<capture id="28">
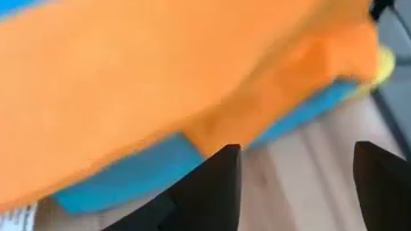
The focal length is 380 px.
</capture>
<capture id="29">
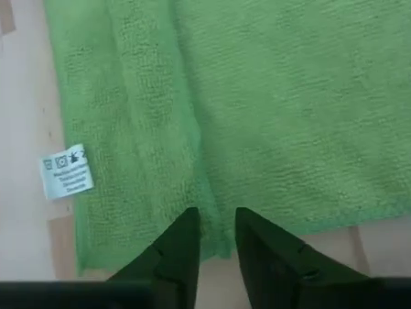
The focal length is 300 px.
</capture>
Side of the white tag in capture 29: left.
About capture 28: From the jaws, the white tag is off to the left as seen in the photo.
